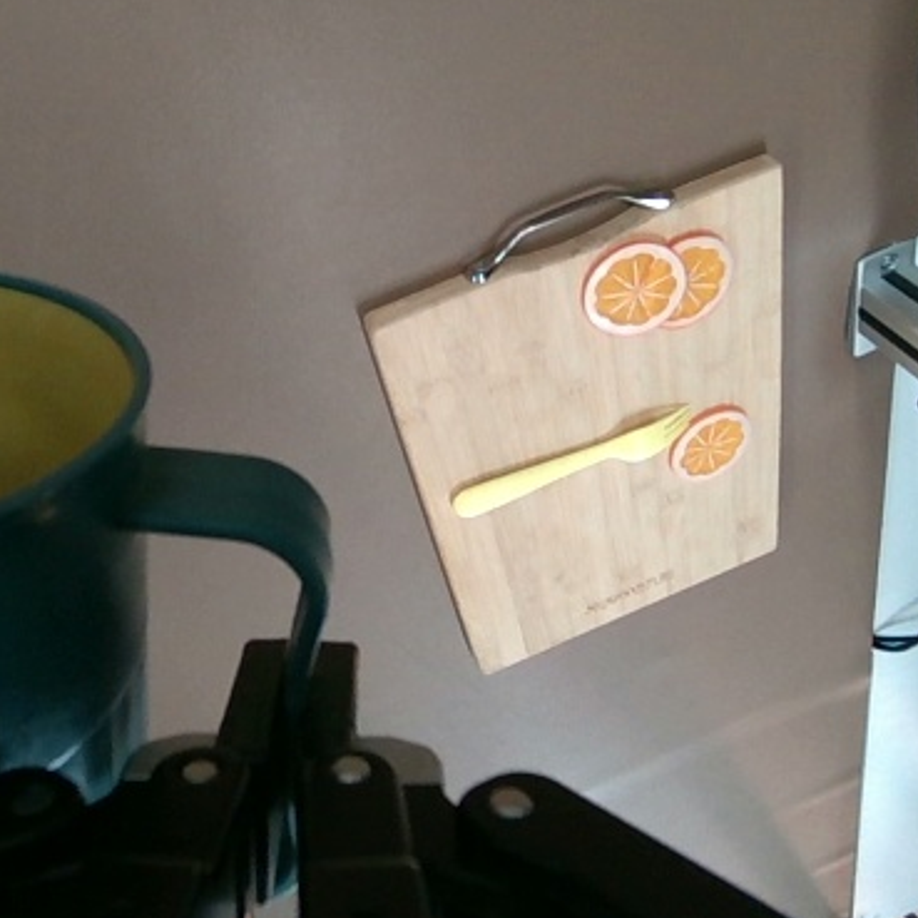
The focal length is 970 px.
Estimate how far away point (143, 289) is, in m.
0.463
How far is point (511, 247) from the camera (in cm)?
50.0
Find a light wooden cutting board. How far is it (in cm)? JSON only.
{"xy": [496, 371], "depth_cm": 53.5}
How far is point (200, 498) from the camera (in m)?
0.119
